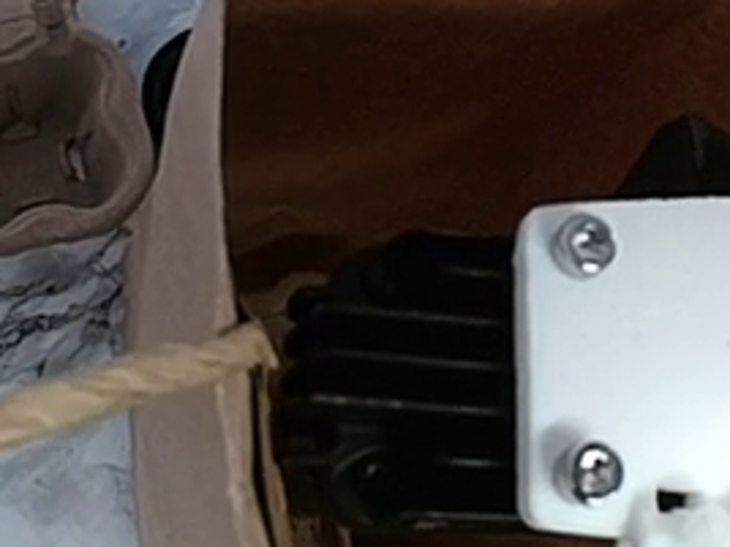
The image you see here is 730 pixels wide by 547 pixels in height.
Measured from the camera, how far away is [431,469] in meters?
0.109

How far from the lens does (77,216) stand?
1.172 ft

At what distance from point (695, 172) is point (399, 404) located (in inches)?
3.01

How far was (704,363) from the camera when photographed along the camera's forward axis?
0.102 metres

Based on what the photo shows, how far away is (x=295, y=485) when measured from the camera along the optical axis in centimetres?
10.8

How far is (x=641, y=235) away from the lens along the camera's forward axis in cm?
10.6

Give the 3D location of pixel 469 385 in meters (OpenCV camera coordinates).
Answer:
(0.013, 0.014, 0.111)

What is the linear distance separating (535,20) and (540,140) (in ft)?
0.147

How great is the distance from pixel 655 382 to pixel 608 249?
0.016 m

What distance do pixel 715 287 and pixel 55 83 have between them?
0.352 meters

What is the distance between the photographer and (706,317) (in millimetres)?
104

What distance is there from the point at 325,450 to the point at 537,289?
0.031 m

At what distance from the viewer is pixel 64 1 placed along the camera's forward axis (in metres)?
0.390

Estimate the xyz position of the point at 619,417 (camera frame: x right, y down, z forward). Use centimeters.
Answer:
(2.9, 1.6, 10.0)

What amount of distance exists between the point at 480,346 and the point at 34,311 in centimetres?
32.2

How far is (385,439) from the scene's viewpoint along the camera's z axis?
109mm

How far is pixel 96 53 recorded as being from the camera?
1.262 feet

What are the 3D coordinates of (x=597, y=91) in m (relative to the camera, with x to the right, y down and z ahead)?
(0.060, -0.046, 0.227)
